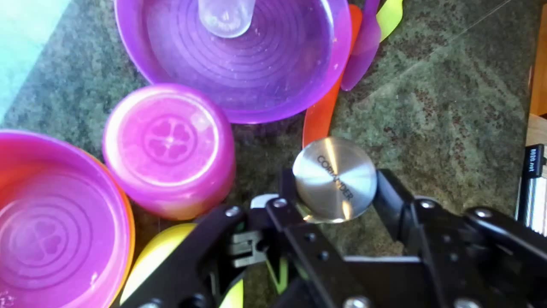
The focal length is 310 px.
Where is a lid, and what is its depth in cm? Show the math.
Location: (333, 168)
Endpoints: (323, 139), (349, 219)
Apparent span = sqrt((349 - 323)^2 + (219 - 139)^2) = 84 px
Physical span ≈ 4.3 cm
Distance from the camera = focal length * physical span / apparent span = 310 * 4.3 / 84 = 15.9 cm
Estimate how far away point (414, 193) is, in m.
0.280
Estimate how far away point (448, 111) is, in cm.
30.4
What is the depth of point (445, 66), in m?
0.312
